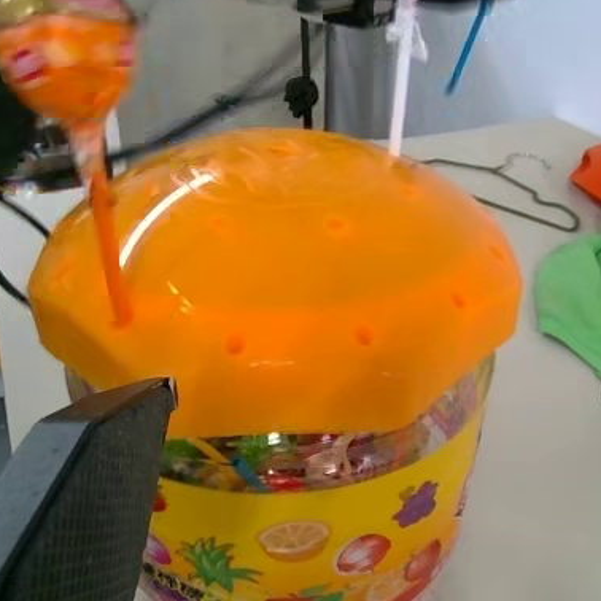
The orange domed lid is approximately 5.4 inches in width.
The estimated depth of the orange domed lid from the camera is 6.1 inches.
